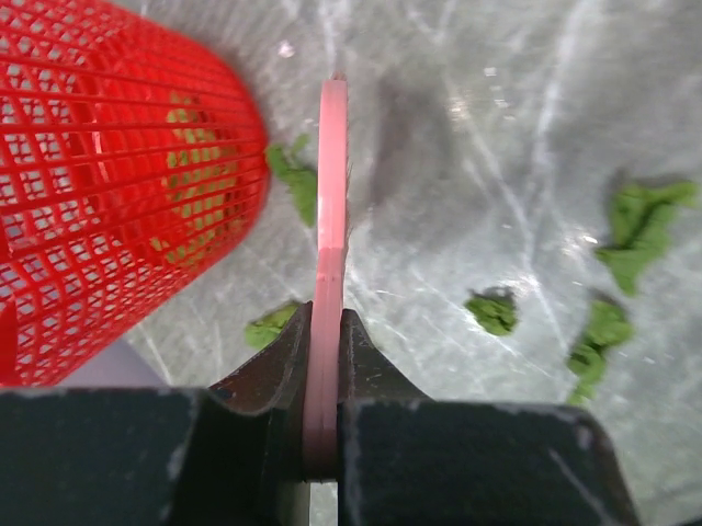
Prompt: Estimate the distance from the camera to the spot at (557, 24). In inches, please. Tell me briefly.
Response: 9.2 inches, roughly.

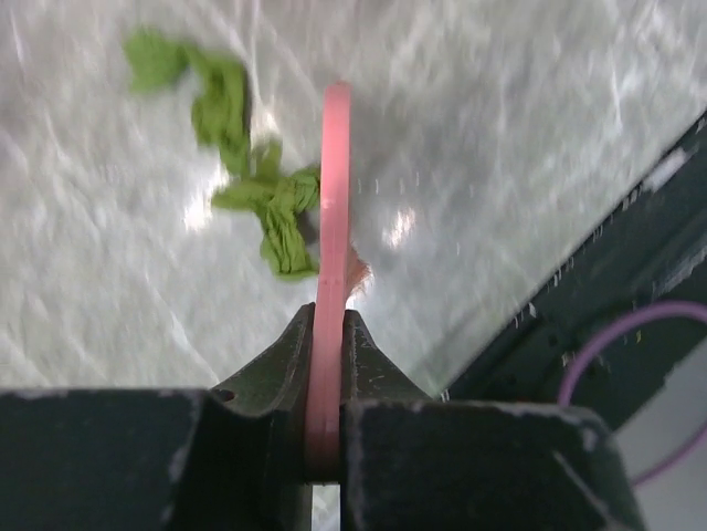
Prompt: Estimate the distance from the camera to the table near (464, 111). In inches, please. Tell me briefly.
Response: 10.2 inches, roughly.

